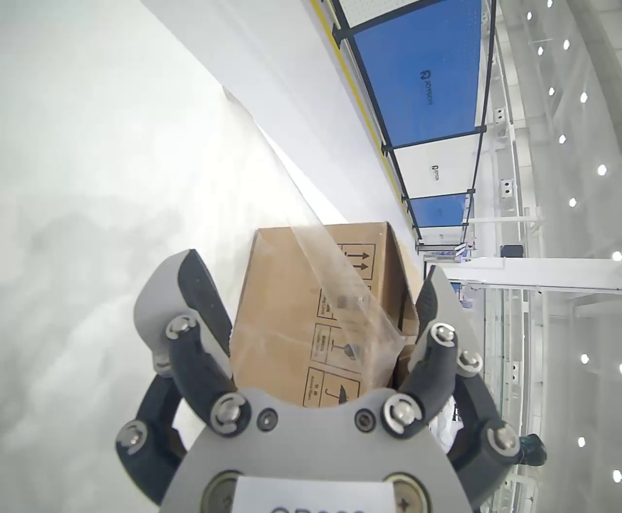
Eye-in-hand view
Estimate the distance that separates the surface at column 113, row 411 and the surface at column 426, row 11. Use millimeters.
Somewhere around 2560 mm.

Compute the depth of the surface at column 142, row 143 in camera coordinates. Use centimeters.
The depth is 17.7 cm.

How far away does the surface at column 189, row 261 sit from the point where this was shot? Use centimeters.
Around 10.1 cm.

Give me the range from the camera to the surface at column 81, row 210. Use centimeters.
Close to 14.7 cm.

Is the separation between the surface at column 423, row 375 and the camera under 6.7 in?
yes

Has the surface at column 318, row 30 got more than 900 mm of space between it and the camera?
yes

